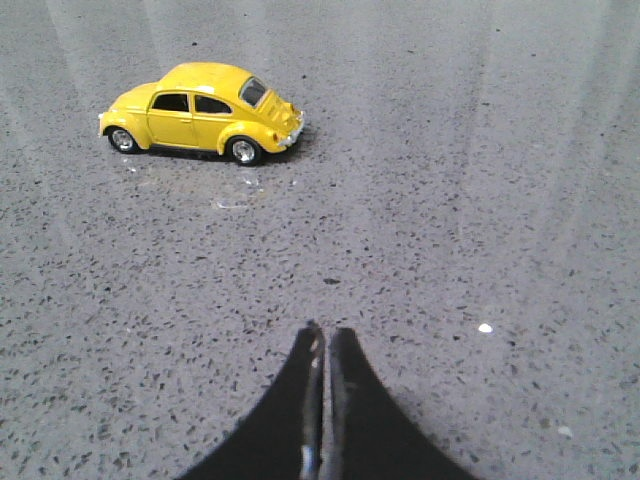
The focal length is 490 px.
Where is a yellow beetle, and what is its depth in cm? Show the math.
Location: (207, 105)
Edge pixels: (114, 102), (303, 121)
Apparent size = √((303 - 114)² + (121 - 102)²) = 190 px
Actual size ≈ 10.3 cm
Distance = focal length × actual size / apparent size = 490 × 10.3 / 190 = 26.6 cm
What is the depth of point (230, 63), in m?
0.38
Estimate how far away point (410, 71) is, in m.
0.35
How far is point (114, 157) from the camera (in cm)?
27.1
